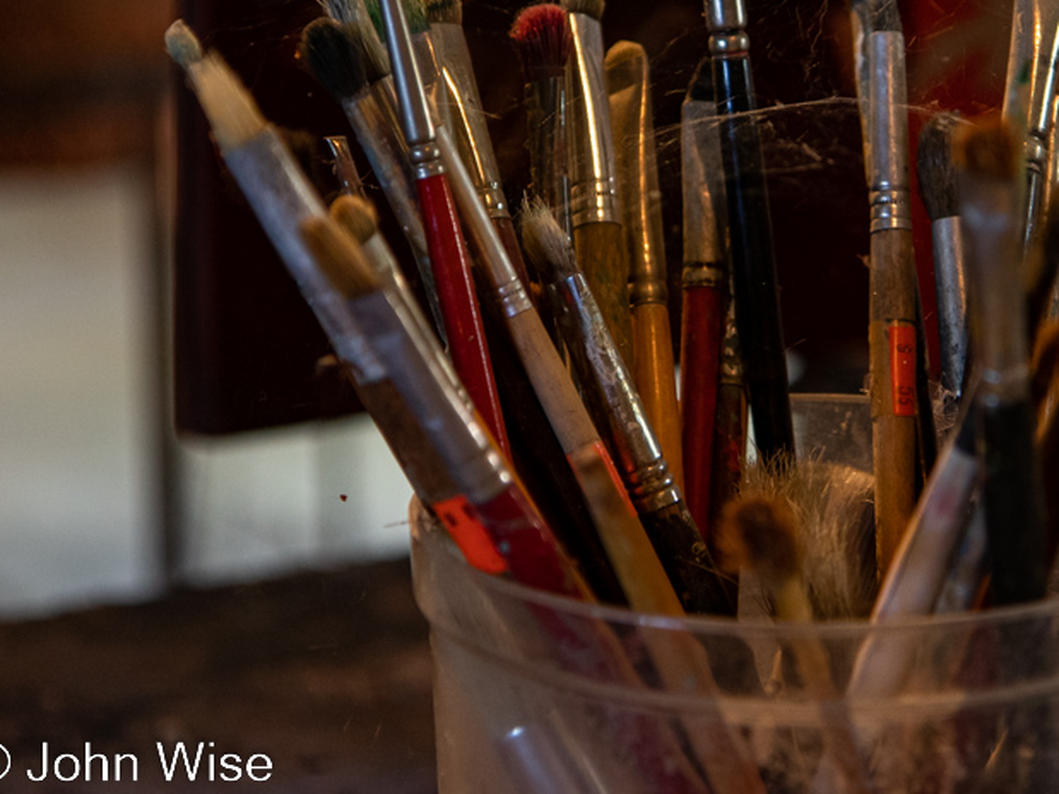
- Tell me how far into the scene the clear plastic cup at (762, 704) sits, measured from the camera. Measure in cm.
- 29.5 centimetres
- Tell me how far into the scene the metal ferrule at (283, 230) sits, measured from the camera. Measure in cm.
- 28.9 centimetres
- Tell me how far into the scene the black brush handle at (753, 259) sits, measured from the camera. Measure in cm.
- 34.3 centimetres
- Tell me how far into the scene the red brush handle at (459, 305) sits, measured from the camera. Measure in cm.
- 31.8 centimetres
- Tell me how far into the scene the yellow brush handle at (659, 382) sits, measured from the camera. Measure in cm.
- 35.0 centimetres
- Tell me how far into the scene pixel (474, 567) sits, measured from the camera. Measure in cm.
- 30.6 centimetres
